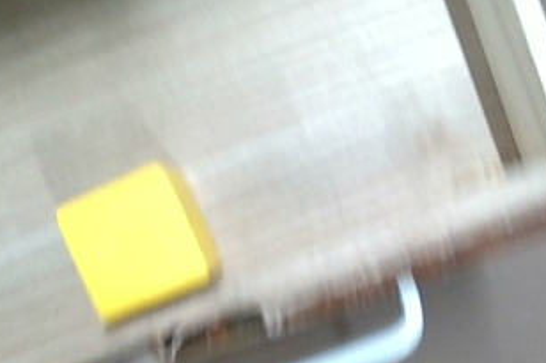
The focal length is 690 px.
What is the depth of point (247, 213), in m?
0.318
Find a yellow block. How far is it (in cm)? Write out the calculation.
Location: (139, 239)
Edges: (111, 181), (167, 302)
Size in pixels = √((167 - 111)² + (302 - 181)²) = 133 px
Actual size ≈ 5.3 cm
Distance = focal length · actual size / size in pixels = 690 · 5.3 / 133 = 27.5 cm
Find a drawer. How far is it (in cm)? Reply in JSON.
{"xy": [296, 22], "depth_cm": 31.1}
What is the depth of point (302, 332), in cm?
43.3
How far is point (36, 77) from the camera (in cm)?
31.7
